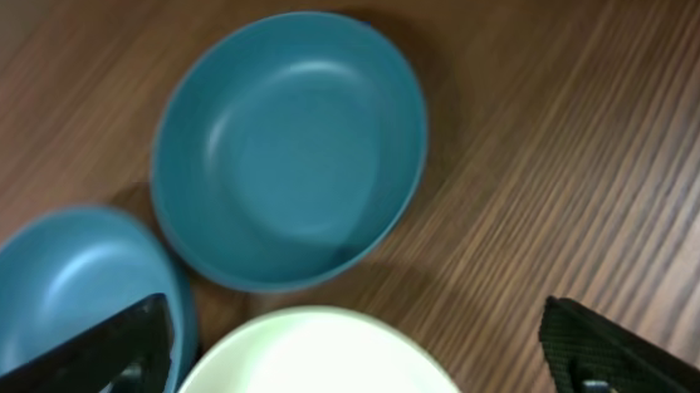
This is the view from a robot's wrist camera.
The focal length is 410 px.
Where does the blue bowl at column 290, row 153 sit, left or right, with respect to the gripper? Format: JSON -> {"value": "left"}
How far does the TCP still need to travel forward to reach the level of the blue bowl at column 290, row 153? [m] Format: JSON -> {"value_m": 0.230}
